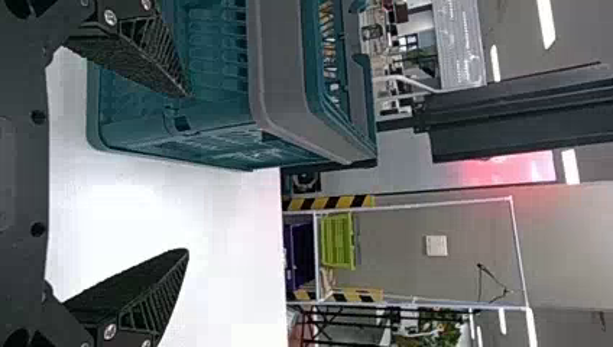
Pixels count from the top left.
Q: Please report the distance between the lens and pixel (245, 182).
A: Approximately 2.0 ft.
Q: Pixel (295, 45) is how far from the camera?
A: Approximately 0.8 ft.
Q: Find which of pixel (438, 203) and pixel (493, 39) lies farther from the camera.
A: Pixel (493, 39).
Q: Determine whether pixel (587, 226) is positioned at a distance of less than 3 ft from the camera.
A: No.
Q: Are the camera and pixel (314, 208) separated by more than 2.9 ft?
A: Yes.
Q: Between pixel (245, 182) and pixel (493, 39), how far is it?
A: Approximately 18.3 ft.
Q: Is the camera more than 2.1 ft away from pixel (444, 91)?
A: Yes.
